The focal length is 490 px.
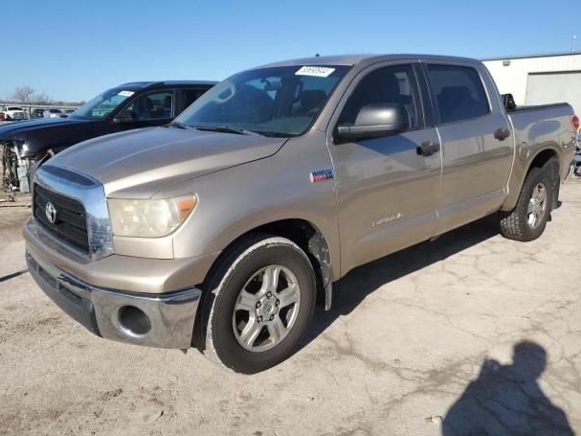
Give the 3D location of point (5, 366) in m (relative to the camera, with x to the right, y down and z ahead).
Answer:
(-1.77, 0.92, 3.05)

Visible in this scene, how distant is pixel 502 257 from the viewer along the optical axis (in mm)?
5000

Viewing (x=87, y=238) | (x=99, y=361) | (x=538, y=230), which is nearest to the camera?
(x=87, y=238)

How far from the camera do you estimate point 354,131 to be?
10.1 feet

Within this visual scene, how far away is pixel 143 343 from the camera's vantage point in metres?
2.56

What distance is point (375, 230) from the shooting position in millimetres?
3431

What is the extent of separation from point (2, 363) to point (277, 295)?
180cm

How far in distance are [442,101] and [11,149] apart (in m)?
5.99

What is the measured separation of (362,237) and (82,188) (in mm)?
1787

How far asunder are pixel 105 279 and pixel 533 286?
354 cm

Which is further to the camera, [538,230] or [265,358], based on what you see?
[538,230]

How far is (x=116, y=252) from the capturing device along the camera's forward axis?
251 centimetres

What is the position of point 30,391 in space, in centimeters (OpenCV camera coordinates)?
(-149, 99, 281)

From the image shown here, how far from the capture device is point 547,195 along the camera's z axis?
5.53 metres

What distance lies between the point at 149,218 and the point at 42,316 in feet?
6.09

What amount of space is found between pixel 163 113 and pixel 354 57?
4.32 metres

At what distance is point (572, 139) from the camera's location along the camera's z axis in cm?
571

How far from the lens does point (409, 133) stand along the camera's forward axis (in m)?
3.64

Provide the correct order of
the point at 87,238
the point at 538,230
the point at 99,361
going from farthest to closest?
the point at 538,230, the point at 99,361, the point at 87,238

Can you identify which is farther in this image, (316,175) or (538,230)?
(538,230)

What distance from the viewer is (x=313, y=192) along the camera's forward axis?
9.66 ft

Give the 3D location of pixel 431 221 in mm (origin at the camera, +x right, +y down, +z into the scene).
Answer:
(1120, 30, 3874)

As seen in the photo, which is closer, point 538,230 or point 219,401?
point 219,401
